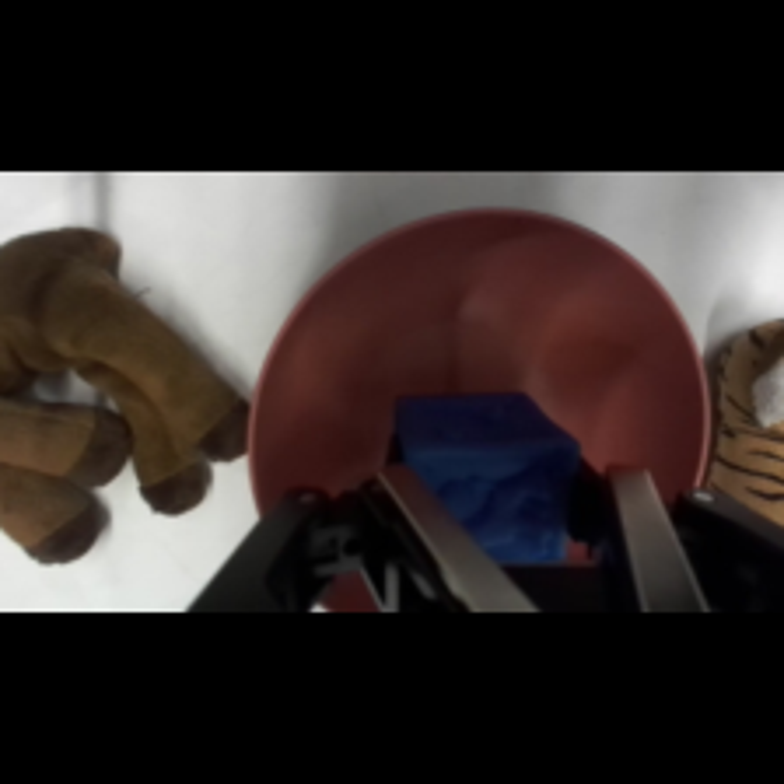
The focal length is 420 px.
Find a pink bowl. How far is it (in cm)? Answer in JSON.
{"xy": [544, 309], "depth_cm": 18.6}
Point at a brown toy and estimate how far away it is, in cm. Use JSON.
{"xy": [64, 306], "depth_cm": 15.4}
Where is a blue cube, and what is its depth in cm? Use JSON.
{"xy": [502, 470], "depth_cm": 12.2}
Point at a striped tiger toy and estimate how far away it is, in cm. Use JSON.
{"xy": [747, 467], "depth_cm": 20.6}
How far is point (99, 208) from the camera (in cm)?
18.3
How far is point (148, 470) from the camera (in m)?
0.19
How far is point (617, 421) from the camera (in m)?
0.20
